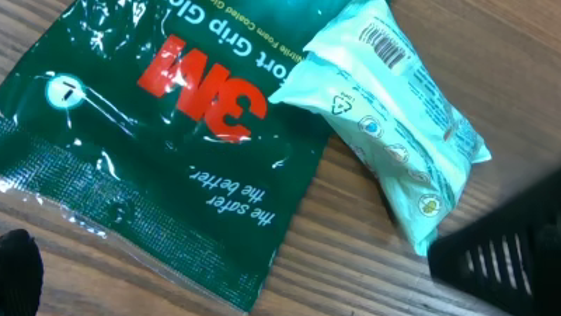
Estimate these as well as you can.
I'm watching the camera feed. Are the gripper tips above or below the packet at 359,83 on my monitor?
below
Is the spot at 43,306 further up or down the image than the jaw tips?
down
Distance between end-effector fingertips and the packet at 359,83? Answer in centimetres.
12.8
